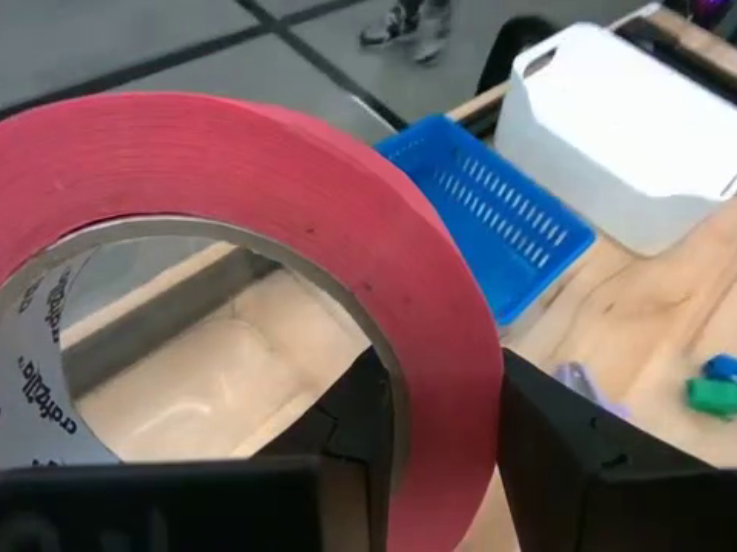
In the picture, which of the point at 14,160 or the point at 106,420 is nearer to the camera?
the point at 14,160

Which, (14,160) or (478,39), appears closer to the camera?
(14,160)

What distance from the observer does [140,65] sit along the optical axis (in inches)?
68.39

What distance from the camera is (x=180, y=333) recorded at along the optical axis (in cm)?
31.2

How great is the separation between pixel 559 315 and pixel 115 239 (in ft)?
1.086

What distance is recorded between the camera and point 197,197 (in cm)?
7.9

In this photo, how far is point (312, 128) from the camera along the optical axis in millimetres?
81

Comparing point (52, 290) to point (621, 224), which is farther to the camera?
point (621, 224)

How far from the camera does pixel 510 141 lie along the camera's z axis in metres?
0.427

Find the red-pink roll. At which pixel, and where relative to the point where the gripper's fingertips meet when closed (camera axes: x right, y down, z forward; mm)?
[446,353], offset (-5, -7, -24)

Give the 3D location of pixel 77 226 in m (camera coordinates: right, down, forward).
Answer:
(-0.045, -0.008, 0.080)

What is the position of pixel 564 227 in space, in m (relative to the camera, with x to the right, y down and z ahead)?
(0.138, -0.034, 0.340)

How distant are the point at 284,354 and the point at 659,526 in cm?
28.1

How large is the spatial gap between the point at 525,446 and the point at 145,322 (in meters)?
0.268

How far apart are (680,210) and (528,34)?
27.7 centimetres

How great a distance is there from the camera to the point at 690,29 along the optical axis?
64.9 centimetres

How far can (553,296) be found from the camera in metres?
0.366

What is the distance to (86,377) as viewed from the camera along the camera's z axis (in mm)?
285
